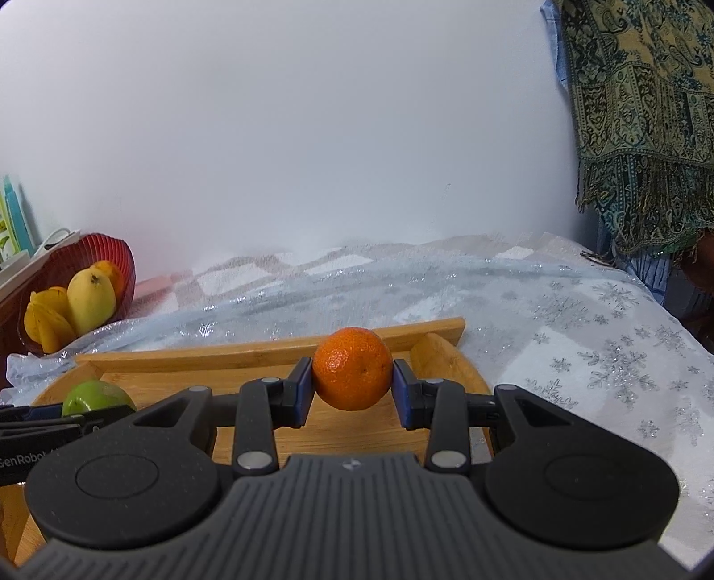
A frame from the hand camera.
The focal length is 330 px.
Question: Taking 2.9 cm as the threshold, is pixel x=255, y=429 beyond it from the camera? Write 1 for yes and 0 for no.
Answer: 1

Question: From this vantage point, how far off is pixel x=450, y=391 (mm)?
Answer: Approximately 92 mm

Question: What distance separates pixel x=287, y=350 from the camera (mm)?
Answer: Approximately 240 mm

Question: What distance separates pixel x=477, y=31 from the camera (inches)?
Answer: Approximately 14.4 in

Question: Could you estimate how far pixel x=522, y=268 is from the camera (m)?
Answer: Approximately 0.345 m

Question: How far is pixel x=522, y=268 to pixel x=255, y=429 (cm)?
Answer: Approximately 35.4 cm

